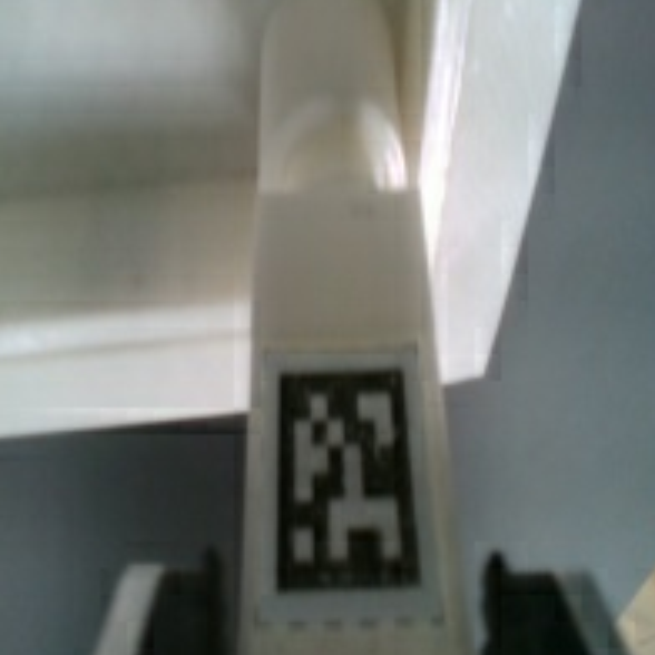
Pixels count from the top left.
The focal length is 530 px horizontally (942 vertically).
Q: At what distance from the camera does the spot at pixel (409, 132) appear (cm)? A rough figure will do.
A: 13 cm, roughly.
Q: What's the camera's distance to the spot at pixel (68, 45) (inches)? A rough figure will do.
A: The camera is 5 in from the spot at pixel (68, 45).
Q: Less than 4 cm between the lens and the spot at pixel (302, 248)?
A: no
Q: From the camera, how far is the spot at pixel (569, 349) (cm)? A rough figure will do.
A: It's about 21 cm away.
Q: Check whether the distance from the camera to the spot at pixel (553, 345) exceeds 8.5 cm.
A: yes
